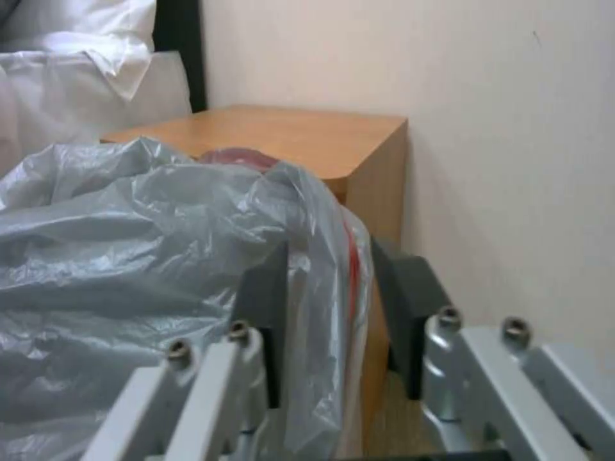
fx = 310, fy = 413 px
What depth does the camera see pixel <599, 244> at?
Answer:
49.7 centimetres.
What depth does the camera see pixel <573, 148> at?
Answer:
47.9 centimetres.
What depth does the camera see pixel <214, 139> at?
Answer:
44.0 centimetres.
What depth does the camera see pixel <465, 274> at?
Answer:
60.7 centimetres.
